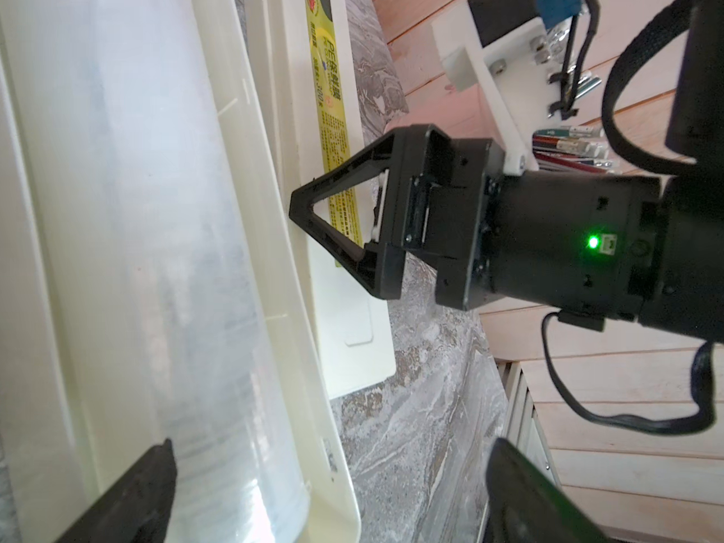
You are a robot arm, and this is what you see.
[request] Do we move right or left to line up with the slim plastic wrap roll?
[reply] left
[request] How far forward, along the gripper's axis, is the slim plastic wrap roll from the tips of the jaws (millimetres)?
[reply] 15
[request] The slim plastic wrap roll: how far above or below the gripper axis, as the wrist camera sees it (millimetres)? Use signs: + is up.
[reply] 19
